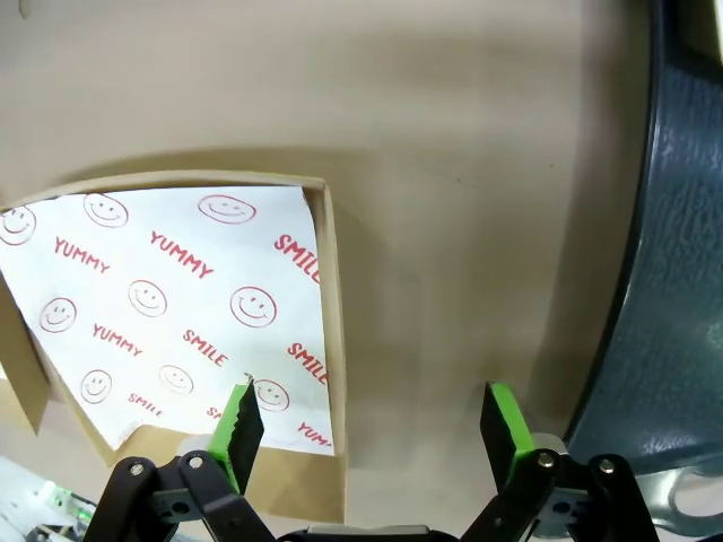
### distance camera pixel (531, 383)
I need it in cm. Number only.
15.0

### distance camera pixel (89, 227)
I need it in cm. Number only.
12.0

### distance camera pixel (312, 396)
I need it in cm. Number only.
16.4

